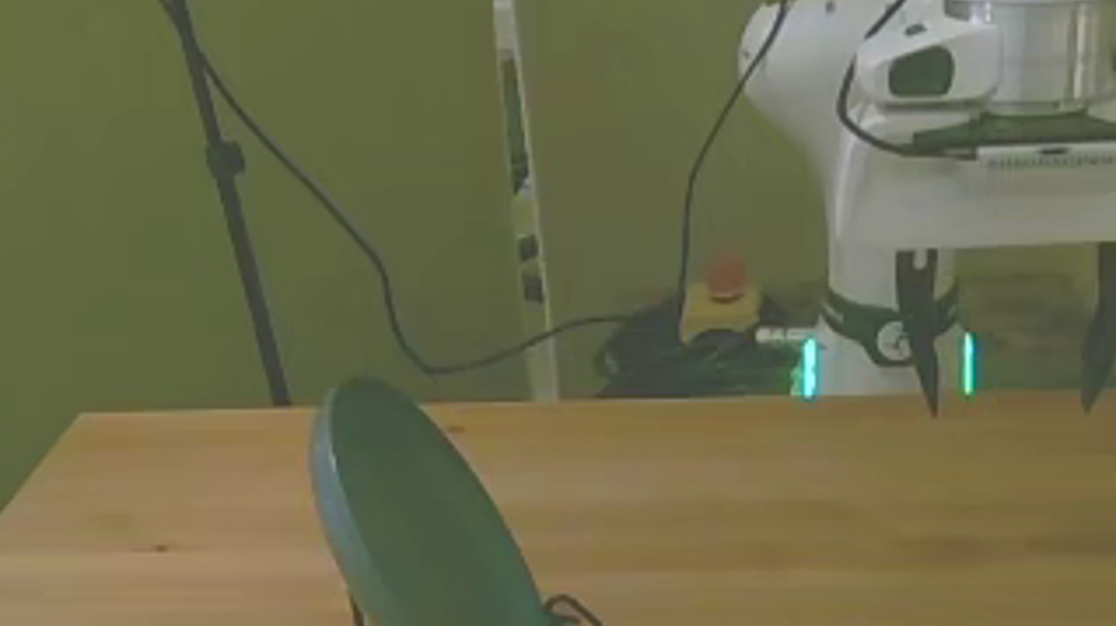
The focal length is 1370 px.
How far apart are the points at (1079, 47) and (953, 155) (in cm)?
8.1
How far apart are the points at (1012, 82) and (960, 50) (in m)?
0.029
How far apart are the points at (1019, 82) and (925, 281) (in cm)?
11.9
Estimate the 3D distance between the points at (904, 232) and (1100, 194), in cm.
10.0
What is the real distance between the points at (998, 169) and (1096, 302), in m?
0.094
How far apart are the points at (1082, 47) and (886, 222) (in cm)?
12.6
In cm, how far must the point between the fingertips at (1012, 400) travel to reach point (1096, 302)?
7.3
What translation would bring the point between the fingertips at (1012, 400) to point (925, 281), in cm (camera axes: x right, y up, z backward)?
-5.7, 6.0, 4.2
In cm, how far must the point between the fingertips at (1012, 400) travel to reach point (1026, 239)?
10.0
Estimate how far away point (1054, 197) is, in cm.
70.0
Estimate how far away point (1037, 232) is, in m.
0.708
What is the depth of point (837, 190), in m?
0.701
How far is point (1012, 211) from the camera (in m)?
0.704
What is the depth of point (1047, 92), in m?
0.651
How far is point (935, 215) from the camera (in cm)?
70.6
